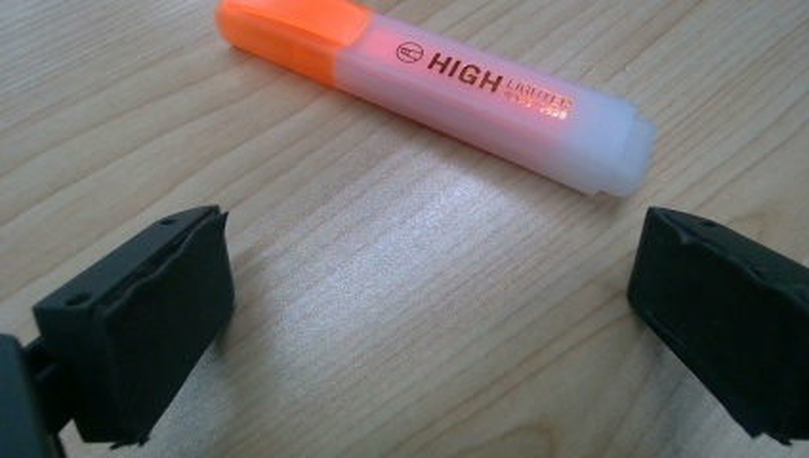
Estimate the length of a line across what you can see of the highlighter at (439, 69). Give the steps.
True span: about 2.3 cm
Opposite edges: (418, 121), (452, 40)
Span in the image = sqrt((452 - 418)^2 + (121 - 40)^2) = 88 px
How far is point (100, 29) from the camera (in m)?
0.127
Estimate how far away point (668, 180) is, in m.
0.109
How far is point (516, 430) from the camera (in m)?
0.085
